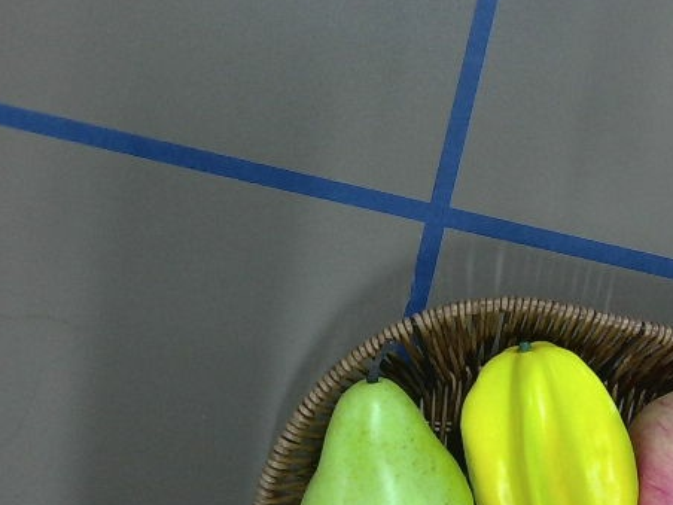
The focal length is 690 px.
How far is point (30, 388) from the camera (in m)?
0.329
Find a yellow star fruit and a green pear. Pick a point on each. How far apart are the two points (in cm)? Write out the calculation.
Yellow star fruit: pixel (548, 462), depth ≈ 28.0 cm
Green pear: pixel (383, 501), depth ≈ 27.1 cm
Offset in the image plane ≈ 6.8 cm
Depth offset = 28.0 - 27.1 = 0.9 cm
Distance = sqrt(offset in the image plane^2 + depth offset^2) = sqrt(6.8^2 + 0.9^2) = 6.9 cm
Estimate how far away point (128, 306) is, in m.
0.332
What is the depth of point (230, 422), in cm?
33.7
